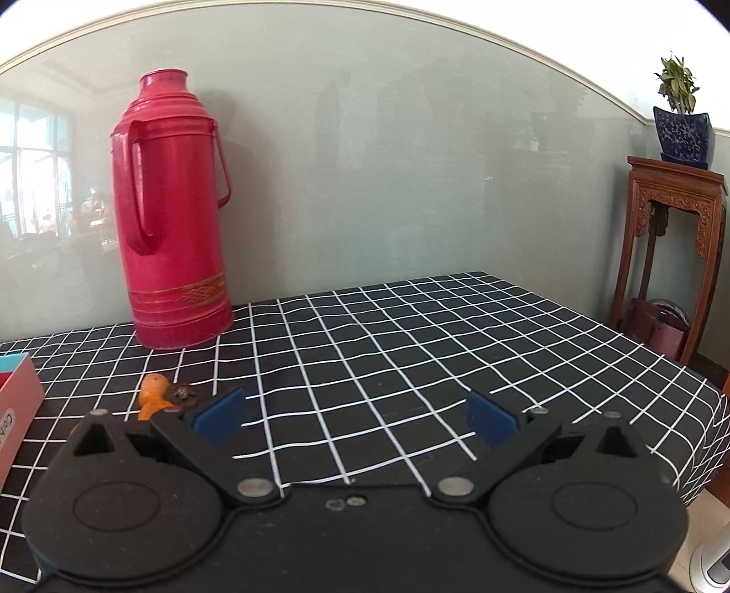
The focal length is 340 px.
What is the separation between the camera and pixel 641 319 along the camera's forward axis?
698 mm

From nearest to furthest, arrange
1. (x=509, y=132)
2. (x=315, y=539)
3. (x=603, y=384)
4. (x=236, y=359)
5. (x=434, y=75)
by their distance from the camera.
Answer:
(x=315, y=539) < (x=603, y=384) < (x=236, y=359) < (x=434, y=75) < (x=509, y=132)

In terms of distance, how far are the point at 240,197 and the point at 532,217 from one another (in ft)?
2.06

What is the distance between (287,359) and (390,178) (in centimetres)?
37.0

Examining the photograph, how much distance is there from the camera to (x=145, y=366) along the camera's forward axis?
0.34 meters

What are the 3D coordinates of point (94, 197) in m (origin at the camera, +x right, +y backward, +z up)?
(-0.417, -0.398, 0.177)

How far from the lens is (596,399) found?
0.844 ft

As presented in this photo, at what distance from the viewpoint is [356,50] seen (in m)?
0.46

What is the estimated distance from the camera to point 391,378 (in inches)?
12.76

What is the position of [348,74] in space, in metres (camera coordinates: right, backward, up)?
(-0.014, -0.472, 0.394)

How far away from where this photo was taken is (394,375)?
329 millimetres

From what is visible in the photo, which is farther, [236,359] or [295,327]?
[295,327]

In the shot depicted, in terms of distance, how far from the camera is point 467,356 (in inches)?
13.97

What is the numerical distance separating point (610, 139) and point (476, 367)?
96.1 centimetres

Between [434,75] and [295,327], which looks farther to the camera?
[434,75]

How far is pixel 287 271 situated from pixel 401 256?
0.683ft

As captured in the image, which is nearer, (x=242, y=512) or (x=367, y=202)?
(x=242, y=512)

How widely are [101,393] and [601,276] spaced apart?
1233mm

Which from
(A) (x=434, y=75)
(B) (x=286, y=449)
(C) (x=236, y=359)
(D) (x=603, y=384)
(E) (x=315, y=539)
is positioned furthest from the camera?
(A) (x=434, y=75)

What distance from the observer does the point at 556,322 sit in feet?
1.39

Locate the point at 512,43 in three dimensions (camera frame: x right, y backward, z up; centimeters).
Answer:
(35.4, -53.3, 60.5)

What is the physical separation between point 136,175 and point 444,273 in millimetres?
556

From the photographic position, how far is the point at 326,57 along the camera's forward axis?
44.9 cm
